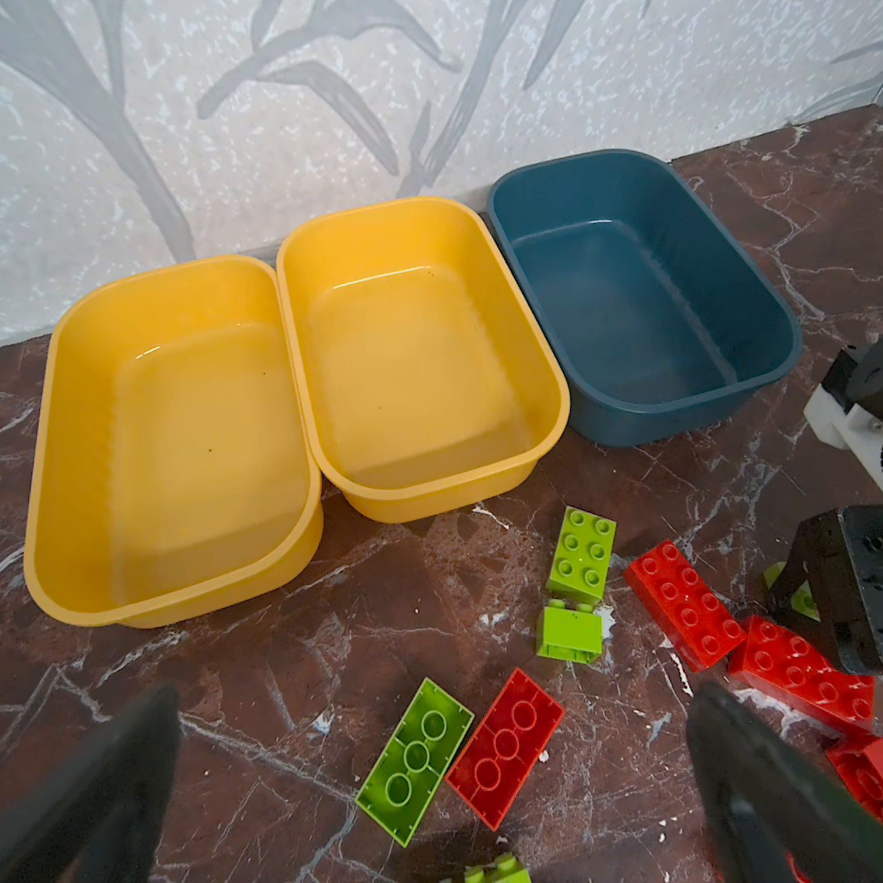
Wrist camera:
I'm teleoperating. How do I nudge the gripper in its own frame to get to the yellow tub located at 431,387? right by 0.4 centimetres, then down by 7.0 centimetres, then forward by 30.9 centimetres
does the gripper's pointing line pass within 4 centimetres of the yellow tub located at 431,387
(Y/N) N
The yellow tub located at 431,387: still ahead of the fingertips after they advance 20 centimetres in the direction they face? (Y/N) Y
